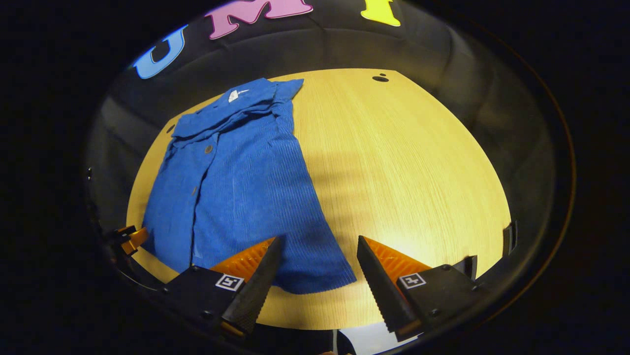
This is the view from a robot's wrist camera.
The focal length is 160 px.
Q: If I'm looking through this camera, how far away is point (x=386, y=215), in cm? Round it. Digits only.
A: 20
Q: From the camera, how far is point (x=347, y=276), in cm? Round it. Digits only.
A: 15
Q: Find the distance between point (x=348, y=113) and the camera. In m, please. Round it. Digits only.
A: 0.31
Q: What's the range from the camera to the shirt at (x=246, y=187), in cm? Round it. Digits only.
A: 23
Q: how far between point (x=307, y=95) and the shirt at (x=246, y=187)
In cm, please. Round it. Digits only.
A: 32
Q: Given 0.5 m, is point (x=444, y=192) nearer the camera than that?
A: yes
